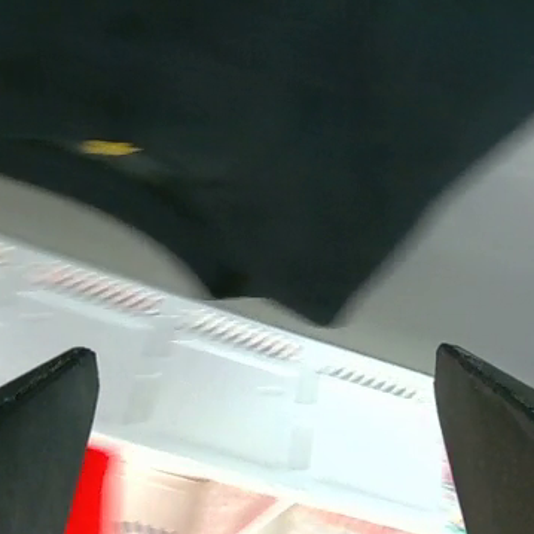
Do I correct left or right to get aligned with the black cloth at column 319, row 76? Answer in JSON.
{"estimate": "right"}
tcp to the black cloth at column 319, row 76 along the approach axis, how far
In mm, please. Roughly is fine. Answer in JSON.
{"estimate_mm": 86}
